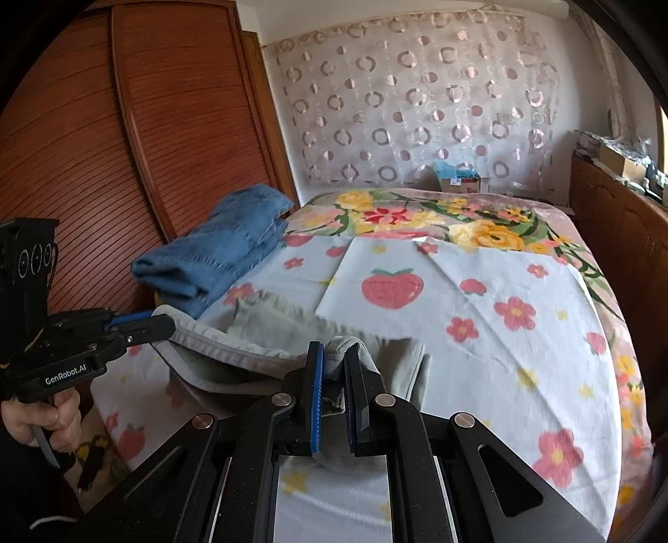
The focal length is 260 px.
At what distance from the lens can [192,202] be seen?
0.868 meters

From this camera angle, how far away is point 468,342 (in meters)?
0.237

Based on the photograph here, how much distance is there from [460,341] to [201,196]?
1.023m

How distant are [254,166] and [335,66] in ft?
3.702

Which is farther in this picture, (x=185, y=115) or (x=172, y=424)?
(x=185, y=115)

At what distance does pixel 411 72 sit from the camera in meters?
1.299

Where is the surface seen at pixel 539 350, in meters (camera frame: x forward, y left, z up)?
(0.202, -0.203, -0.065)

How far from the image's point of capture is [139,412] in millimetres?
223

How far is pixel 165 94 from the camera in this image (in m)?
0.621

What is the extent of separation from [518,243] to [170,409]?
1111 millimetres

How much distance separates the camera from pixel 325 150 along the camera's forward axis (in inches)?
77.04

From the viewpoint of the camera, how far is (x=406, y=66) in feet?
4.196

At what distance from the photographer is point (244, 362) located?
146 millimetres

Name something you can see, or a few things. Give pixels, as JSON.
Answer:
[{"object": "green pants", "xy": [292, 330]}, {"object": "wooden wardrobe", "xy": [105, 146]}]

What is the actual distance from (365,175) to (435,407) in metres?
2.033

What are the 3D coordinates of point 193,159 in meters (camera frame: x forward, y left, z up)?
(0.832, 0.564, 0.491)

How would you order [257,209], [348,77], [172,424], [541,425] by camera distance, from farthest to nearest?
[348,77], [257,209], [172,424], [541,425]

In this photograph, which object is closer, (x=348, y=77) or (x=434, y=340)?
(x=434, y=340)
